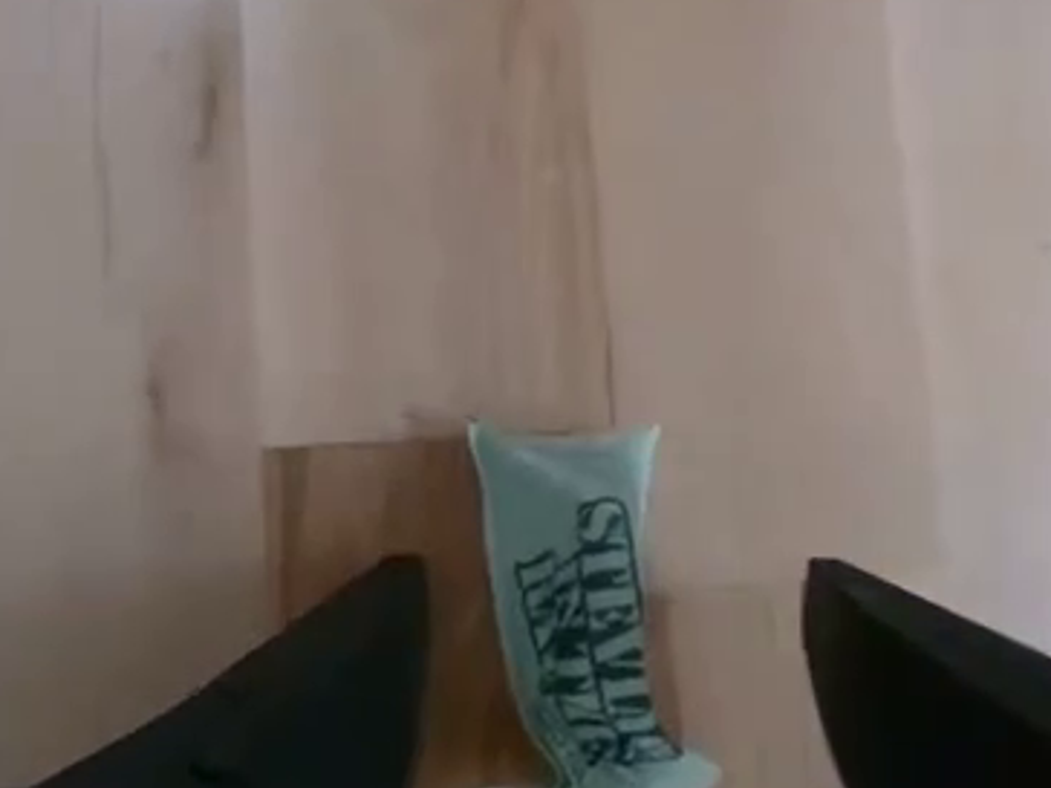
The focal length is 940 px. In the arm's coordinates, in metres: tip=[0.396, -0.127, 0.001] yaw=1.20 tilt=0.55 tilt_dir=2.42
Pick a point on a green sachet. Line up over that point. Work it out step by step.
Green sachet: at (576, 624)
Going straight down, the gripper lands at: (627, 592)
Error right in the image ~ -0.006 m
Error up in the image ~ -0.004 m
Image right, in the arm's axes = (cos(yaw), sin(yaw)) = (cos(1.20), sin(1.20)) = (0.362, 0.932)
Image up, in the arm's axes = (-sin(yaw), cos(yaw)) = (-0.932, 0.362)
Move = error right * image right + error up * image up = -0.006 * (0.362, 0.932) + (-0.004) * (-0.932, 0.362) = (0.002, -0.007) m
Target = tip + move = (0.396, -0.127) + (0.002, -0.007) = (0.398, -0.134) m
Length of the move = sqrt(0.002**2 + (-0.007)**2) = 0.007 m
Lined up already (within 0.02 m)? 0.007 < 0.02, so yes
